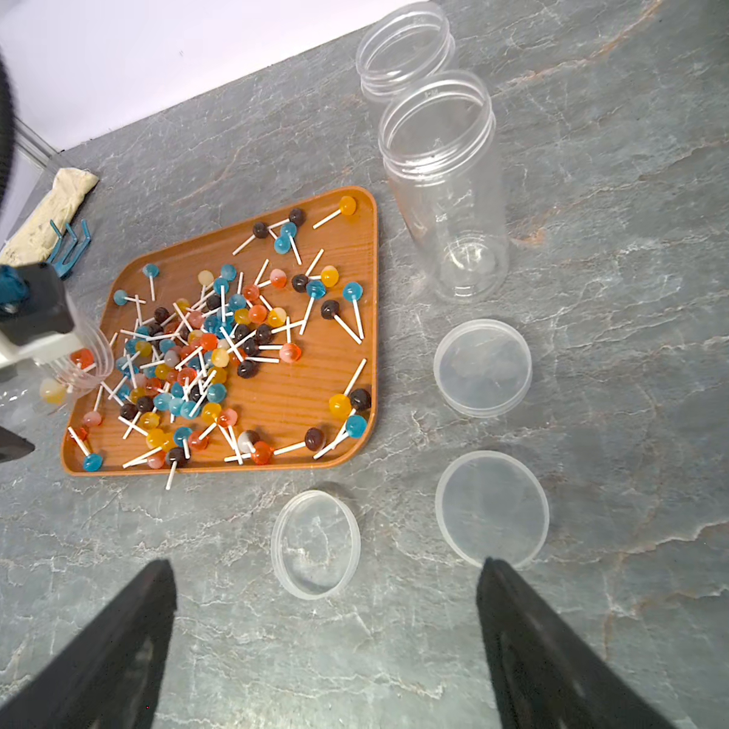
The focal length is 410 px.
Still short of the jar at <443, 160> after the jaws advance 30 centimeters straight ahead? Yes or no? no
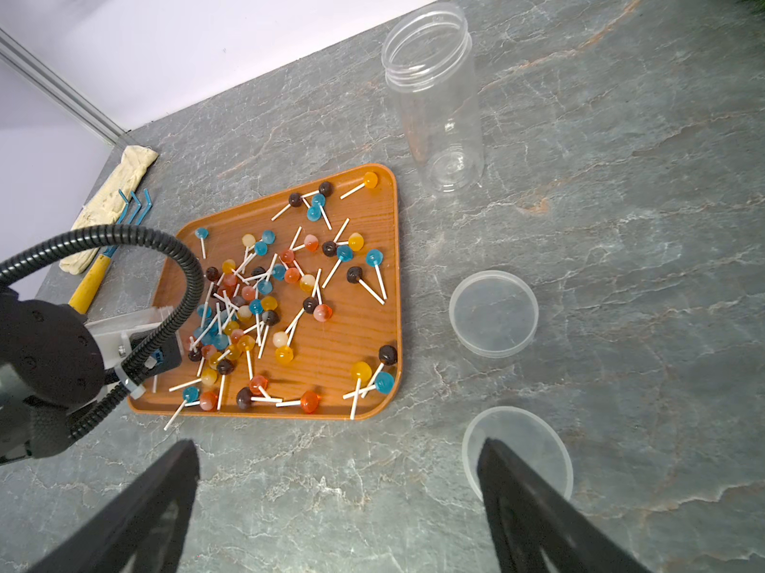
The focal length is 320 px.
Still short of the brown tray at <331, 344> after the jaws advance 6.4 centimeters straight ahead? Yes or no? yes
